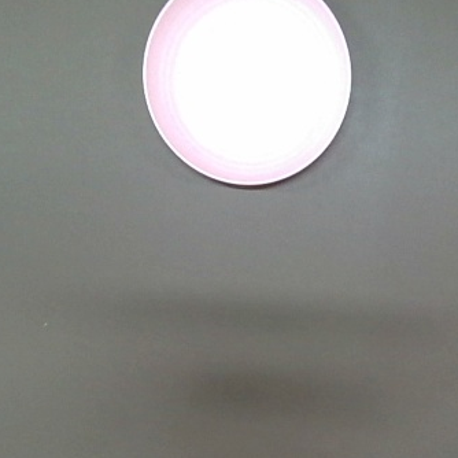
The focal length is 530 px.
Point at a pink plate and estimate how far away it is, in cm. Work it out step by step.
Pixel: (246, 71)
Edge pixels: (143, 77), (350, 77)
Apparent span = 350 - 143 = 207 px
Actual span ≈ 19.7 cm
Depth = focal length · actual span / apparent span = 530 · 19.7 / 207 = 50.4 cm
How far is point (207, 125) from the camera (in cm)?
52.3
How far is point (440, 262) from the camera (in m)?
0.560
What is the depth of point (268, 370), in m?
0.584
